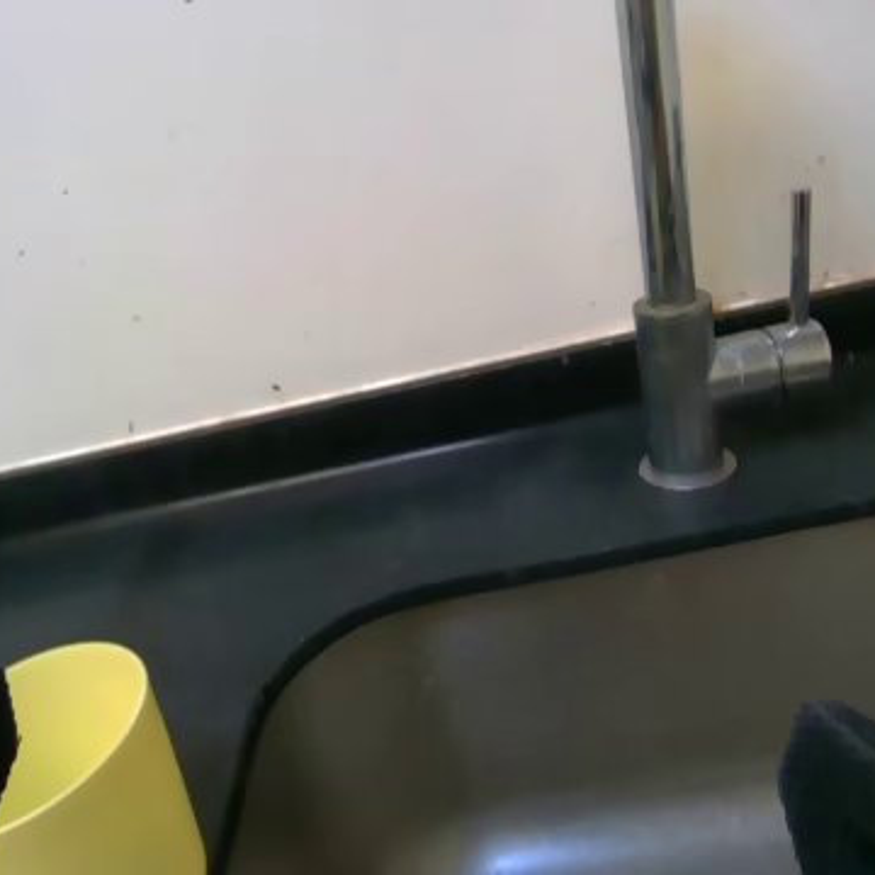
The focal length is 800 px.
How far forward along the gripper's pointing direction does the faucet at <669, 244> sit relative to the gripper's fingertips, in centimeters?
The faucet at <669, 244> is 32.3 cm ahead.
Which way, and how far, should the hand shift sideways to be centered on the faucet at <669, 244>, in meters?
Probably 0.127 m right.
